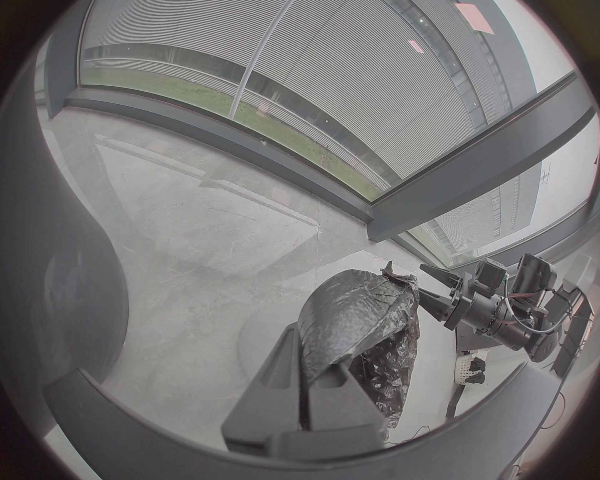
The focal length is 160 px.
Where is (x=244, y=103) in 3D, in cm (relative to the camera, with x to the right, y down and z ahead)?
(-15.8, -39.3, 36.5)

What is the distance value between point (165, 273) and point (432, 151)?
82.7 cm

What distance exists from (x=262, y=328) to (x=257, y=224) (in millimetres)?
248

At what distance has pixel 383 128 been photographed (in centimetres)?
39.8

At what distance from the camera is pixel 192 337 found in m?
0.242

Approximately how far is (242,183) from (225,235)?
0.165 m

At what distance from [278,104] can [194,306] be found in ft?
1.762

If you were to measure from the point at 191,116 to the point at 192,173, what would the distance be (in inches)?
7.73

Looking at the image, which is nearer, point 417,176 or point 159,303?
point 159,303

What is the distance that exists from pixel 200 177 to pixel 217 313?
32.8cm

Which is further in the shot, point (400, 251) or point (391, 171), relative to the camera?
point (400, 251)

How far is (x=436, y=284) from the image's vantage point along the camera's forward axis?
1.062 meters

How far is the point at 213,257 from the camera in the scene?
0.320 metres

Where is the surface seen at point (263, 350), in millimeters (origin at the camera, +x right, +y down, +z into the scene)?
(-78, 231, 300)

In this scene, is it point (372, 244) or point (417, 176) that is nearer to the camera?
point (417, 176)

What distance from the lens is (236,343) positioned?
281 millimetres

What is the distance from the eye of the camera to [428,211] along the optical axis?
0.451 m

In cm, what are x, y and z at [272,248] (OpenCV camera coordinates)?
(-6.8, 1.8, 40.6)

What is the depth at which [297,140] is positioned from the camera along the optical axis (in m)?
0.471

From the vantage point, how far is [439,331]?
2.817 feet

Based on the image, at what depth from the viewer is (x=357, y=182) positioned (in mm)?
601

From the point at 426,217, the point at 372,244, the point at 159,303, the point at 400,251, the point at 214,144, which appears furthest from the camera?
the point at 400,251

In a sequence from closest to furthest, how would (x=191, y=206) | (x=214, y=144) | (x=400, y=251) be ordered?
(x=191, y=206) < (x=214, y=144) < (x=400, y=251)
